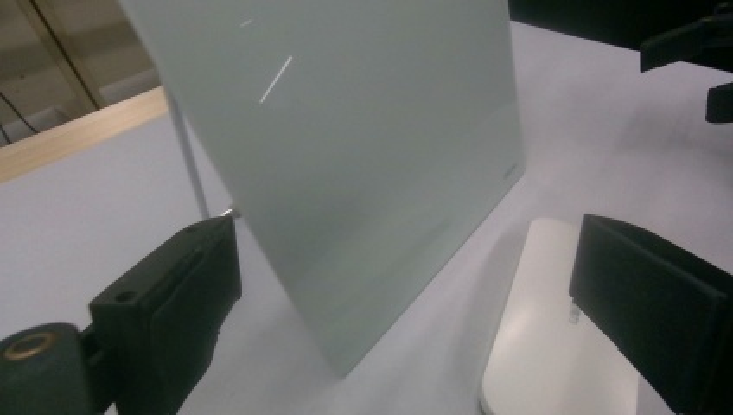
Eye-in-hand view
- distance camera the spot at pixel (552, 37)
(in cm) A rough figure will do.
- 48 centimeters
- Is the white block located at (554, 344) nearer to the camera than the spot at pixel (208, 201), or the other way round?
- the white block located at (554, 344)
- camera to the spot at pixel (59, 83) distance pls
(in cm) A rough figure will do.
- 117 centimeters
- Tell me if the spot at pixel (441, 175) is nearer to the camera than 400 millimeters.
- yes
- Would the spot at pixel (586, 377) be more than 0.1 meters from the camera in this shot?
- yes
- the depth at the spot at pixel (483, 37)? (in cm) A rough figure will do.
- 23 centimeters
